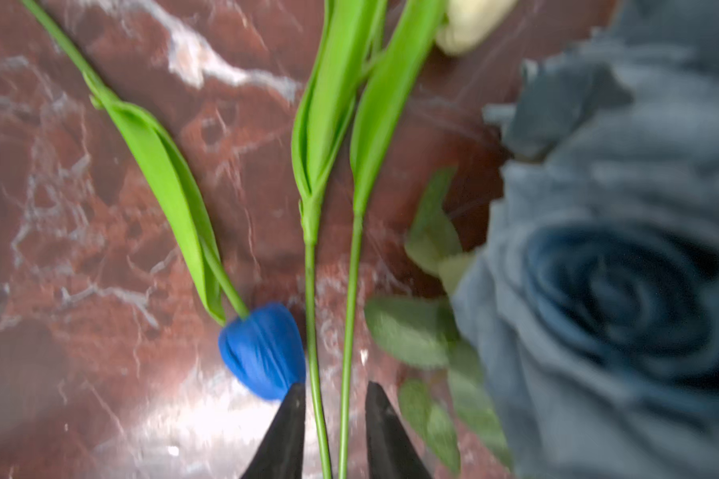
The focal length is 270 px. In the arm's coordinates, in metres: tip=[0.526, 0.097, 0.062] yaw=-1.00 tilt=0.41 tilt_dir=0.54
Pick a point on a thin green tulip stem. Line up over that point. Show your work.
Thin green tulip stem: pixel (308, 245)
Spot straight below the gripper: (333, 336)
Gap right in the picture ≈ -0.013 m
Gap up in the picture ≈ 0.046 m
Picture right, in the arm's axes = (cos(yaw), sin(yaw)) = (cos(-1.00), sin(-1.00)) = (0.540, -0.841)
Picture up, in the arm's axes = (-sin(yaw), cos(yaw)) = (0.841, 0.540)
Move = gap right · picture right + gap up · picture up = -0.013 · (0.540, -0.841) + 0.046 · (0.841, 0.540) = (0.032, 0.036) m
Target = tip + move = (0.526, 0.097) + (0.032, 0.036) = (0.558, 0.133) m
Length of the move = √(0.032² + 0.036²) = 0.048 m
Lined up before moving (within 0.02 m)? 0.048 ≥ 0.02, so no
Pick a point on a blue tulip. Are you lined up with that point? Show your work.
Blue tulip: pixel (261, 343)
Spot straight below the gripper: (333, 336)
Gap right in the picture ≈ -0.031 m
Gap up in the picture ≈ 0.009 m (measured parallel to the ground, though from here the point appears below the landing spot)
Picture right, in the arm's axes = (cos(yaw), sin(yaw)) = (cos(-1.00), sin(-1.00)) = (0.540, -0.841)
Picture up, in the arm's axes = (-sin(yaw), cos(yaw)) = (0.841, 0.540)
Move = gap right · picture right + gap up · picture up = -0.031 · (0.540, -0.841) + 0.009 · (0.841, 0.540) = (-0.009, 0.031) m
Target = tip + move = (0.526, 0.097) + (-0.009, 0.031) = (0.517, 0.128) m
Length of the move = √((-0.009)² + 0.031²) = 0.032 m
Lined up (within 0.02 m)? 0.032 ≥ 0.02, so no
